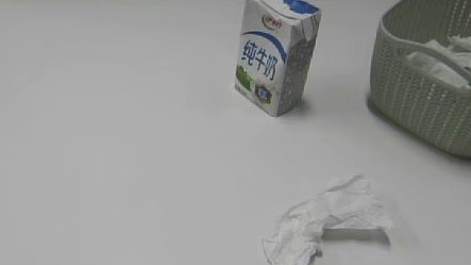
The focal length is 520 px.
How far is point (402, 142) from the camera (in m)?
0.509
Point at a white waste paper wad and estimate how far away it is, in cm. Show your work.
Location: (347, 204)
Opposite edges: (265, 256), (375, 196)
Apparent span = √((375 − 265)² + (256 − 196)²) = 125 px
Actual span ≈ 10.7 cm
Distance from the camera = focal length × actual span ÷ apparent span = 520 × 10.7 ÷ 125 = 44.5 cm
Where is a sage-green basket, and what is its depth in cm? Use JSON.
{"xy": [468, 121], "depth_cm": 45.2}
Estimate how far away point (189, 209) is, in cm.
45.3
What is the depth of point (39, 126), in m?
0.525
